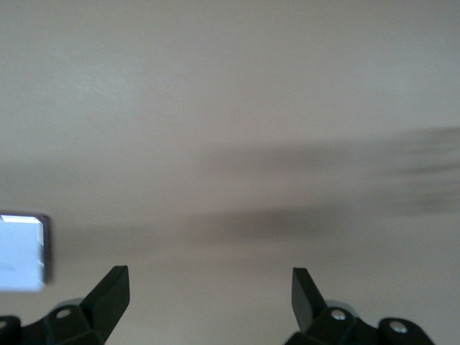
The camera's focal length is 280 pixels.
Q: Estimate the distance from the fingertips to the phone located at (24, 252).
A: About 272 millimetres.
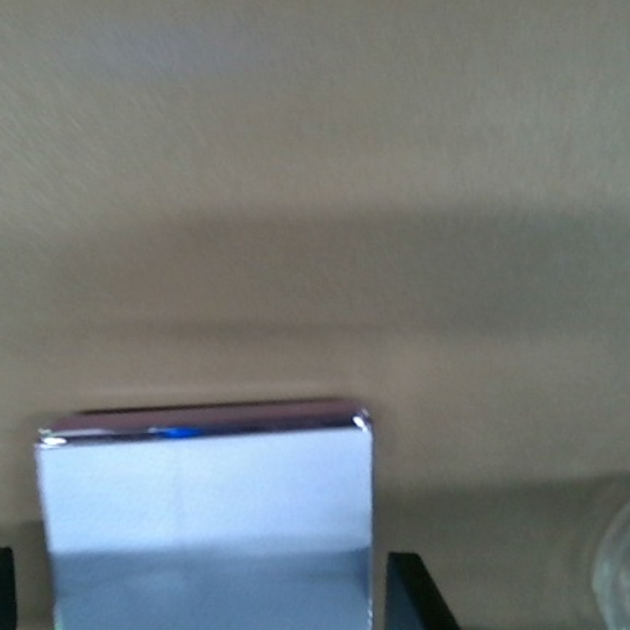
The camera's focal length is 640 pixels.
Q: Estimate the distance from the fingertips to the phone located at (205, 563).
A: About 12 millimetres.
